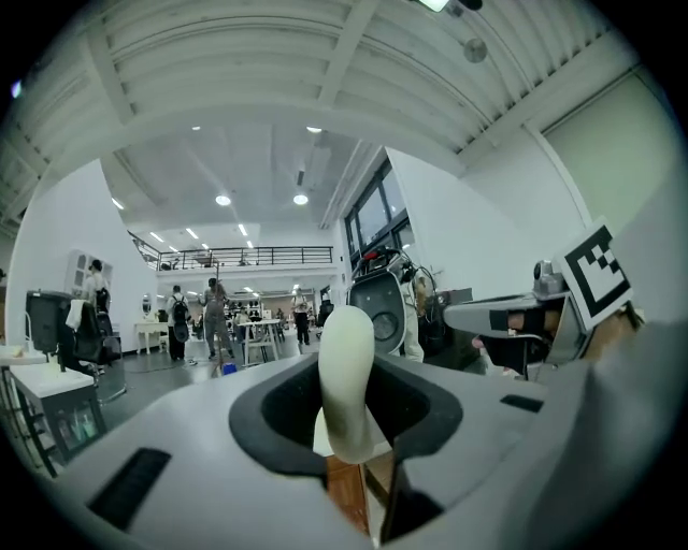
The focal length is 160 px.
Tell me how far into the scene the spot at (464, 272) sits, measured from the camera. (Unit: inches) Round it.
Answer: About 80 inches.
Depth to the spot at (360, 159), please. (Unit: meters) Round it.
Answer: It's 4.18 meters away.
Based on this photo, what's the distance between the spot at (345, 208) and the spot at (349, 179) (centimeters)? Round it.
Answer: roughly 125 centimeters
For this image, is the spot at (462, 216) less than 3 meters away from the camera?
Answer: Yep.
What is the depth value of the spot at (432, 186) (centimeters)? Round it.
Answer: I'd estimate 243 centimeters.
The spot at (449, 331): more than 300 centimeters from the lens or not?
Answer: Nope.
